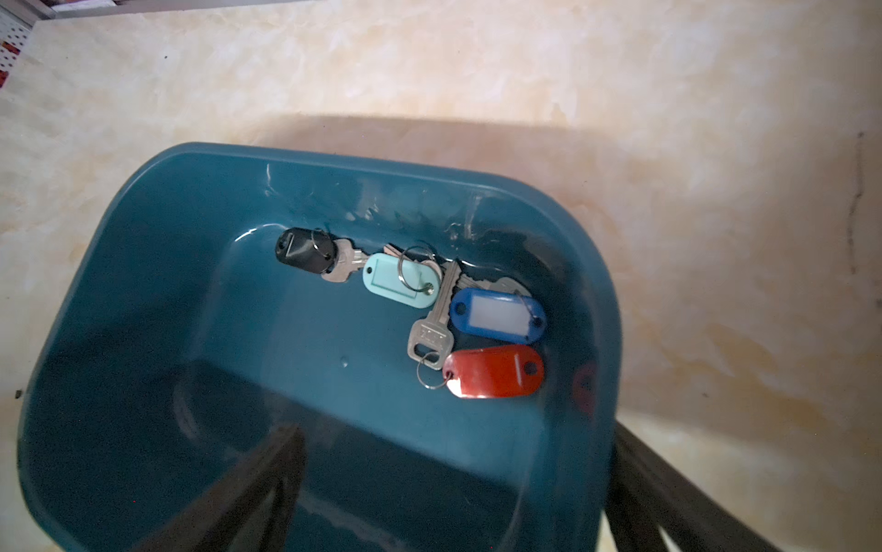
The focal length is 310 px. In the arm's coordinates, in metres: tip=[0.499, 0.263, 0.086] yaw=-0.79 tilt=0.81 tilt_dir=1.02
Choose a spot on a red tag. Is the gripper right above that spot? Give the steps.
Red tag: pixel (497, 372)
Spot straight below the gripper: (476, 421)
Error right in the picture ~ 0.012 m
Error up in the picture ~ 0.022 m
Picture right, in the arm's axes = (cos(yaw), sin(yaw)) = (cos(-0.79), sin(-0.79)) = (0.704, -0.710)
Picture up, in the arm's axes = (-sin(yaw), cos(yaw)) = (0.710, 0.704)
Move = error right * picture right + error up * picture up = 0.012 * (0.704, -0.710) + 0.022 * (0.710, 0.704) = (0.024, 0.007) m
Goal = tip + move = (0.499, 0.263) + (0.024, 0.007) = (0.523, 0.270) m
Distance to move = sqrt(0.024**2 + 0.007**2) = 0.025 m
Lined up (within 0.02 m)? 0.025 >= 0.02, so no
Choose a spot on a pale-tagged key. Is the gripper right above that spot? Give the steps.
Pale-tagged key: pixel (350, 261)
Spot straight below the gripper: (476, 421)
Error right in the picture ~ -0.075 m
Error up in the picture ~ 0.083 m
Picture right, in the arm's axes = (cos(yaw), sin(yaw)) = (cos(-0.79), sin(-0.79)) = (0.704, -0.710)
Picture up, in the arm's axes = (-sin(yaw), cos(yaw)) = (0.710, 0.704)
Move = error right * picture right + error up * picture up = -0.075 * (0.704, -0.710) + 0.083 * (0.710, 0.704) = (0.006, 0.112) m
Goal = tip + move = (0.499, 0.263) + (0.006, 0.112) = (0.505, 0.375) m
Distance to move = sqrt(0.006**2 + 0.112**2) = 0.112 m
Lined up (within 0.02 m)? 0.112 >= 0.02, so no
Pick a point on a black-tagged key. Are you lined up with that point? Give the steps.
Black-tagged key: pixel (304, 248)
Spot straight below the gripper: (476, 421)
Error right in the picture ~ -0.104 m
Error up in the picture ~ 0.090 m
Picture right, in the arm's axes = (cos(yaw), sin(yaw)) = (cos(-0.79), sin(-0.79)) = (0.704, -0.710)
Picture up, in the arm's axes = (-sin(yaw), cos(yaw)) = (0.710, 0.704)
Move = error right * picture right + error up * picture up = -0.104 * (0.704, -0.710) + 0.090 * (0.710, 0.704) = (-0.009, 0.137) m
Goal = tip + move = (0.499, 0.263) + (-0.009, 0.137) = (0.490, 0.400) m
Distance to move = sqrt((-0.009)**2 + 0.137**2) = 0.137 m
Lined up (within 0.02 m)? 0.137 >= 0.02, so no
